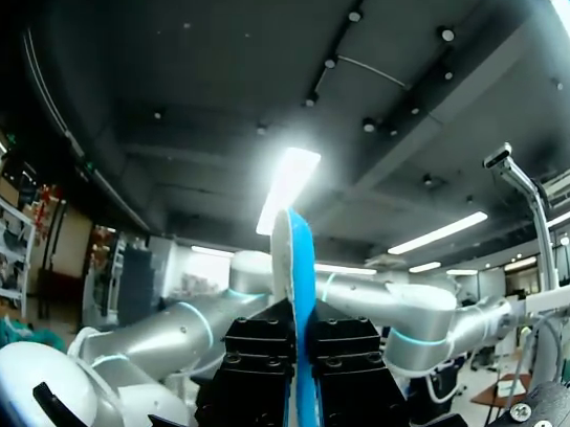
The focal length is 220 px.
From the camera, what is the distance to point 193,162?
2871 mm

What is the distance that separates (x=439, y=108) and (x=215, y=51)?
194.4 centimetres

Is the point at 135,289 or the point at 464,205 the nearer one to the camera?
the point at 135,289

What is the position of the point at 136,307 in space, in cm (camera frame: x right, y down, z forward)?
(-118.2, 71.3, 134.1)

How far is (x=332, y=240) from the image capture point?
4.84m

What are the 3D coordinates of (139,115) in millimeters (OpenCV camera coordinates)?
(-1862, -1244, 2170)

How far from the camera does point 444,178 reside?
243.1 centimetres

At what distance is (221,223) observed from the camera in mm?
4699

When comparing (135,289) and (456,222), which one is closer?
(135,289)

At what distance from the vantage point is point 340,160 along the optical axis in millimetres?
2592

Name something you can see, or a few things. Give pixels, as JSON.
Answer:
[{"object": "thin insole", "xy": [298, 278]}]

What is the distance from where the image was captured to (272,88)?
184.9cm

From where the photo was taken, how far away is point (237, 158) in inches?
109.26

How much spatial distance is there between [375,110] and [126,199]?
4012 millimetres

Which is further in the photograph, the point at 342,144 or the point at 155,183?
the point at 155,183

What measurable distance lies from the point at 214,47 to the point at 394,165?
2098 millimetres

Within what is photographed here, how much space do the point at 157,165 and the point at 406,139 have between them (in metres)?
3.37

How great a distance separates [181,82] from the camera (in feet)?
5.88
